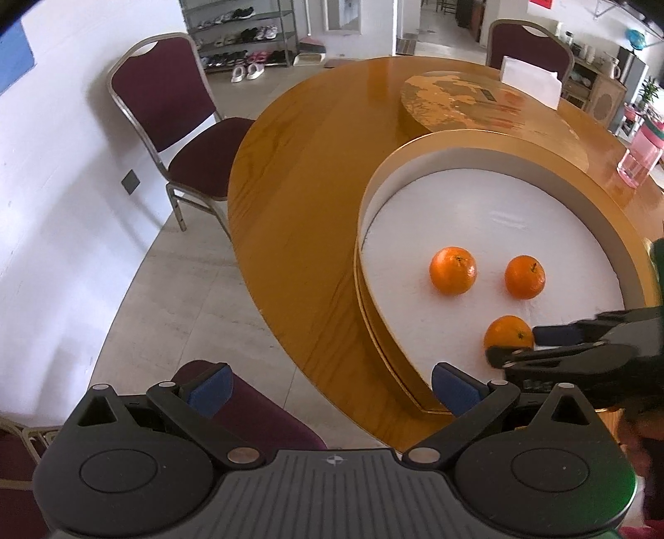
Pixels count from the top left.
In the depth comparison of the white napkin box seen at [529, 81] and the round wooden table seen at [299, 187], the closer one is the round wooden table.
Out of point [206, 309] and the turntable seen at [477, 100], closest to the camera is the turntable seen at [477, 100].
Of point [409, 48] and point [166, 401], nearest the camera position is point [166, 401].
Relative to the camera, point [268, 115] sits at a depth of 49.9 centimetres.
